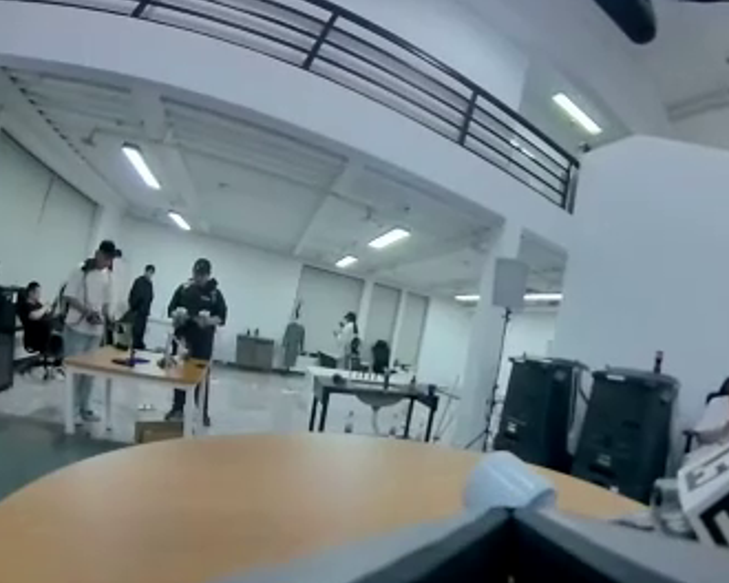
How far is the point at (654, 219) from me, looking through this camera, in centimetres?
187.3
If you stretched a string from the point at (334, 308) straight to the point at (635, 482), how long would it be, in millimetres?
4301
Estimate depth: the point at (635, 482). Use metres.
1.268
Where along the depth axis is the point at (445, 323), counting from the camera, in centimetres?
430.8
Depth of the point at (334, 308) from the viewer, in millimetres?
5026
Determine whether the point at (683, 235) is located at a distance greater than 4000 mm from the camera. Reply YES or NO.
NO
